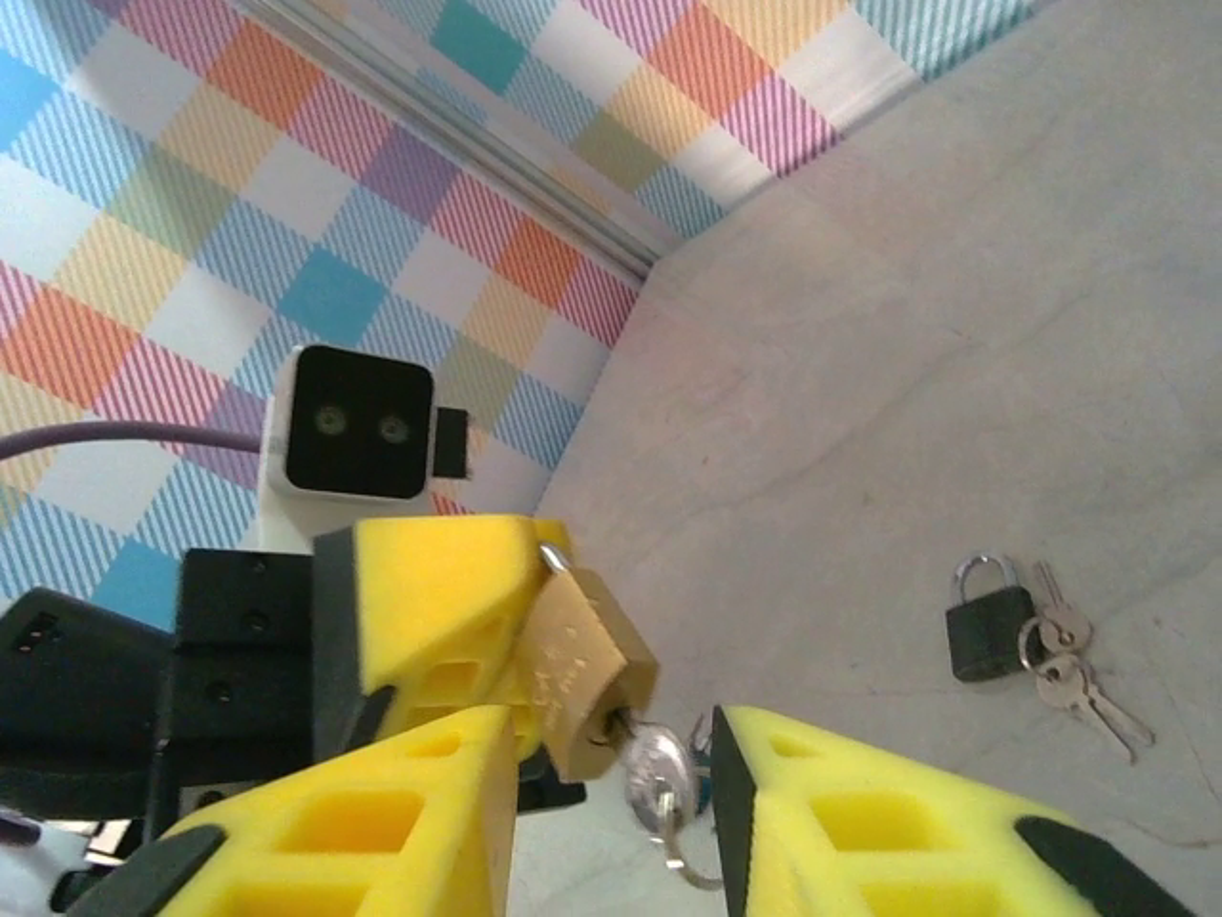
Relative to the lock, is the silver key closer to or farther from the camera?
closer
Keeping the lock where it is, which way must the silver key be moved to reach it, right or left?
right
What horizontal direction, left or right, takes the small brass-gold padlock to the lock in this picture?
right
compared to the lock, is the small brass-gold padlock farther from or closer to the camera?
closer
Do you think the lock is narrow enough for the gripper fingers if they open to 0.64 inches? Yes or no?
no
